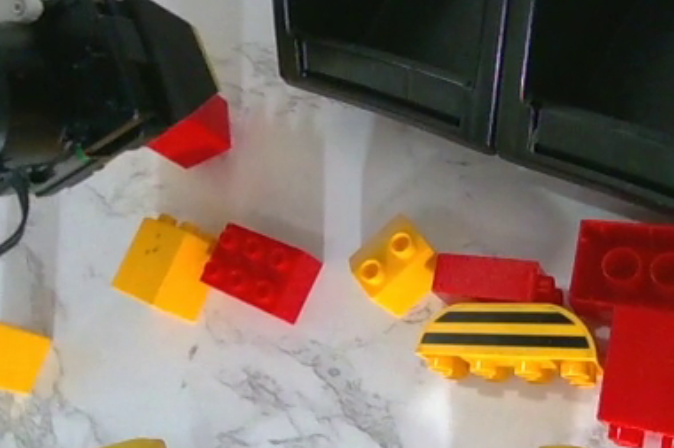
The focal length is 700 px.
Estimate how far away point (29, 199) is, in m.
0.430
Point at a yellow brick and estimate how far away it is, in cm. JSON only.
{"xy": [394, 262], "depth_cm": 27.5}
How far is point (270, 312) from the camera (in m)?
0.306
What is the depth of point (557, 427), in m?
0.253
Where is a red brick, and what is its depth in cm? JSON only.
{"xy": [258, 273], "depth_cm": 31.4}
